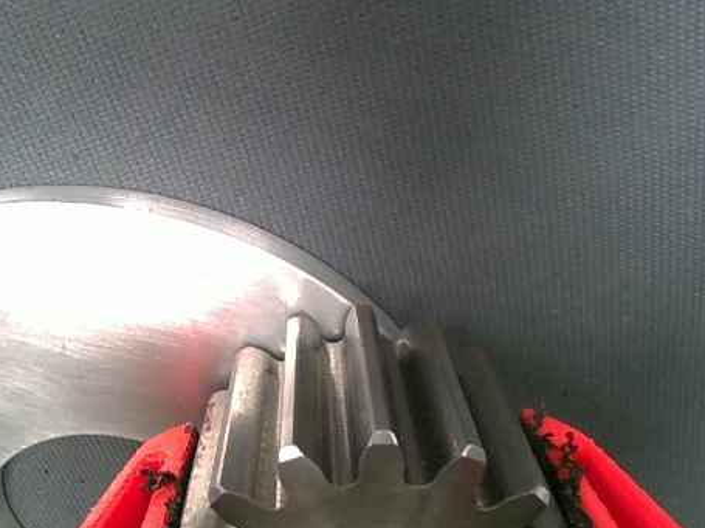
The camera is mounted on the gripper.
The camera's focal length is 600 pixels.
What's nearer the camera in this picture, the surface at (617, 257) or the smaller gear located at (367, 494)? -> The smaller gear located at (367, 494)
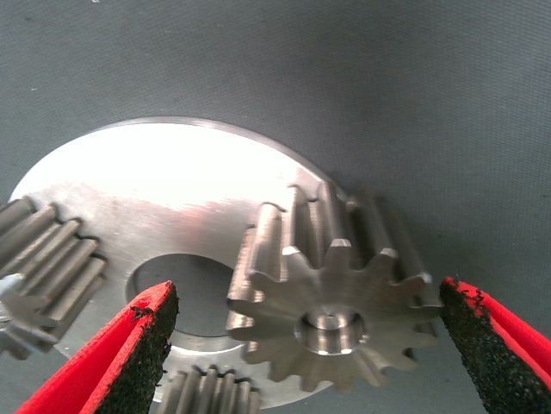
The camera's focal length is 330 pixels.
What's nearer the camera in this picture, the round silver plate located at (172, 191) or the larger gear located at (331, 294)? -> The larger gear
